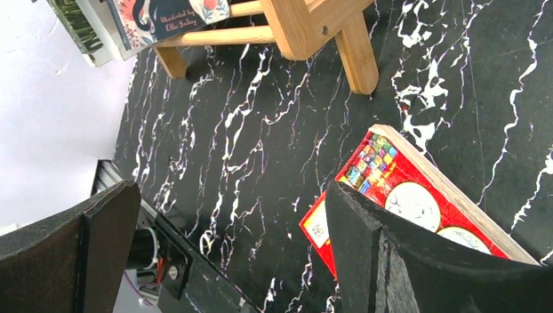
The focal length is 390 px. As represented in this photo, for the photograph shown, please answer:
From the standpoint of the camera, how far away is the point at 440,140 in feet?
1.026

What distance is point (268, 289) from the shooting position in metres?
0.430

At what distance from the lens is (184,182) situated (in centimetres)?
57.3

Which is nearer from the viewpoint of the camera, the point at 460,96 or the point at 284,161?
the point at 460,96

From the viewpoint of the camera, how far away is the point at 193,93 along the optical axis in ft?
1.901

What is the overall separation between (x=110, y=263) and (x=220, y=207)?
391mm

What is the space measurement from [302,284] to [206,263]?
0.173 metres

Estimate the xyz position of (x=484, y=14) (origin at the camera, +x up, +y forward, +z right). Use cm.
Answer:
(10.7, 29.7, 15.6)

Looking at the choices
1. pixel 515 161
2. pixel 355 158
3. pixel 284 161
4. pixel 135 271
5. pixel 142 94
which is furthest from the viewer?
pixel 142 94

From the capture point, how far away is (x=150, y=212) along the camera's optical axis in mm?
649

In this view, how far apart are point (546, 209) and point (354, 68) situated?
16.8cm

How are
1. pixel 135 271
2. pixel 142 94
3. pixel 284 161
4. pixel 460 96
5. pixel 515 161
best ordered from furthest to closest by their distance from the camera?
pixel 142 94 > pixel 135 271 > pixel 284 161 > pixel 460 96 > pixel 515 161

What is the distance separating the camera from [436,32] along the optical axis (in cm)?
32.2

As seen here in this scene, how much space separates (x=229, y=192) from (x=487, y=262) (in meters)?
0.434

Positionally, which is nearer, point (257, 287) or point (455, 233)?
point (455, 233)

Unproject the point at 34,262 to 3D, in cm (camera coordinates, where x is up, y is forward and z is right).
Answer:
(-2.1, 7.4, -4.9)

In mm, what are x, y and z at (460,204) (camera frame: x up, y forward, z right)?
(-34, 278, 128)

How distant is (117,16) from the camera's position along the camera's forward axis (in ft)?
1.282

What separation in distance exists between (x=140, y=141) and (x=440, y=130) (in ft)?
1.774

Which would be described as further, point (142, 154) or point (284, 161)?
point (142, 154)

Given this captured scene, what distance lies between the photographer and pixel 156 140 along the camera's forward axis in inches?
25.63

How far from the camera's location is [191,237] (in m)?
0.547
